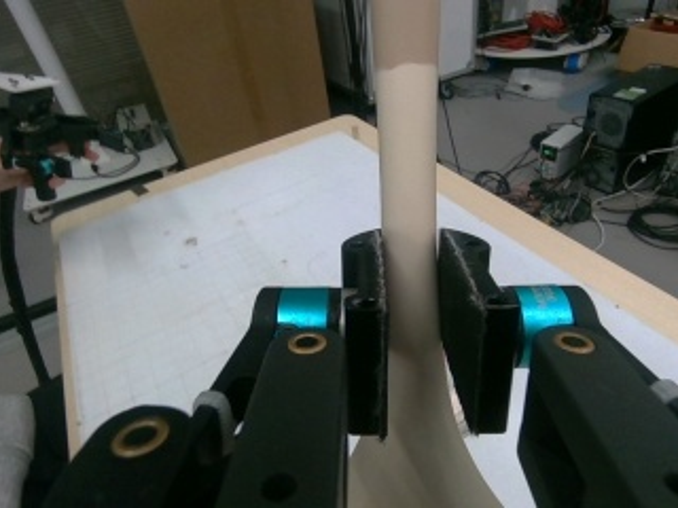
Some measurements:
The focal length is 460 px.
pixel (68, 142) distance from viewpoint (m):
0.62
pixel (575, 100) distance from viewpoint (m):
2.33
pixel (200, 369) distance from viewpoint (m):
0.47
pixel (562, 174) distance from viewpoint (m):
1.75
